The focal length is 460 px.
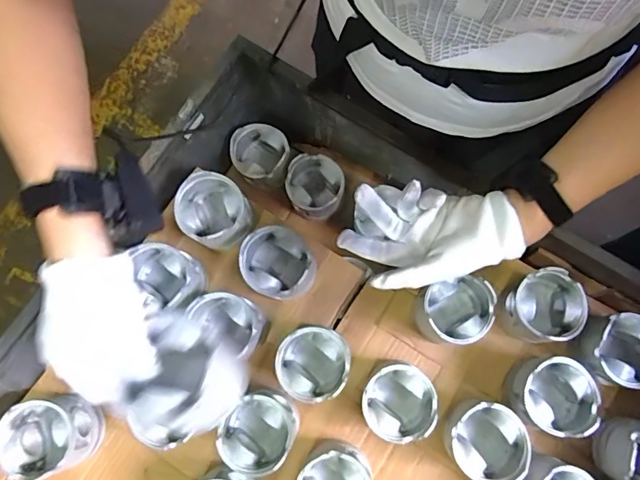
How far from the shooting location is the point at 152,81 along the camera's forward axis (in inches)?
56.64

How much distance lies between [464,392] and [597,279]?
24.9 cm

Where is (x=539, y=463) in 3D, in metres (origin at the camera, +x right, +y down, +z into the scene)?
(0.268, 0.273, 0.543)

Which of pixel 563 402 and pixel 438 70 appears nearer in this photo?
pixel 438 70

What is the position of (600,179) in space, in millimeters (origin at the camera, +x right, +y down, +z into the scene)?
(242, -52, 380)

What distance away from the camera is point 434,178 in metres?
0.648

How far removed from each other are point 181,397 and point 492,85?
0.382m

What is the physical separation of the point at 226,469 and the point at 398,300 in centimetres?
31.6

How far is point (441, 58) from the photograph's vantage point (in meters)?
0.373

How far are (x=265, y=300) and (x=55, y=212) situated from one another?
368mm

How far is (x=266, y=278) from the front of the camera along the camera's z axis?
0.615 m

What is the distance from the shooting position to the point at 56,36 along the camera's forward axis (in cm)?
35.0

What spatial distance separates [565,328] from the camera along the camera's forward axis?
584 millimetres

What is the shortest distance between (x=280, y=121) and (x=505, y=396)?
556 millimetres

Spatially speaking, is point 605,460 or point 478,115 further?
point 605,460

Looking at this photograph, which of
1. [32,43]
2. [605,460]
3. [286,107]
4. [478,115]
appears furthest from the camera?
[286,107]

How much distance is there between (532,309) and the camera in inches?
22.58

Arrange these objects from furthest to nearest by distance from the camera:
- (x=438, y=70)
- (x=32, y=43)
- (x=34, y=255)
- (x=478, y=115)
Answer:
(x=34, y=255)
(x=478, y=115)
(x=438, y=70)
(x=32, y=43)

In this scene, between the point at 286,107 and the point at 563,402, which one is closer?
the point at 563,402

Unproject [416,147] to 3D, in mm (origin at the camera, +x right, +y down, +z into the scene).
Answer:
(129, -123, 605)

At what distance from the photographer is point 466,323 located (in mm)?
578

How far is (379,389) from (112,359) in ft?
1.157

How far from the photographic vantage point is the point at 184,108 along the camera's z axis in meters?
0.651
